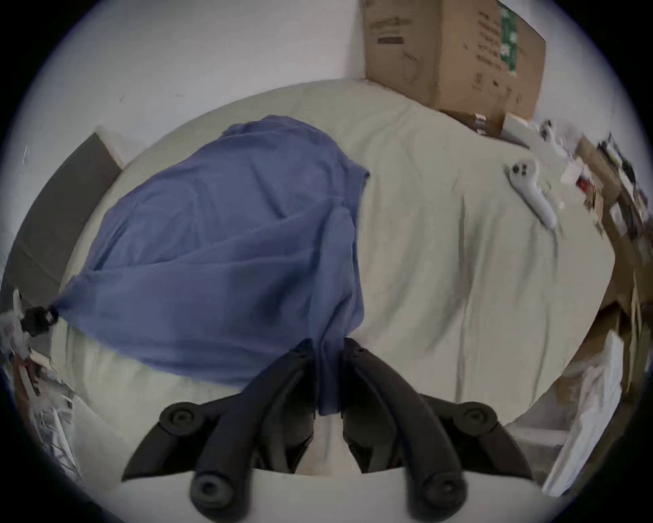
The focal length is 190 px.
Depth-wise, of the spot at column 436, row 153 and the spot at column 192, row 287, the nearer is the spot at column 192, row 287.
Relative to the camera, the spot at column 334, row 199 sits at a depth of 185 mm.
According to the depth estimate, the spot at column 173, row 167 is 290 mm from the camera.
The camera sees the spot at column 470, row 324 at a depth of 116 mm.
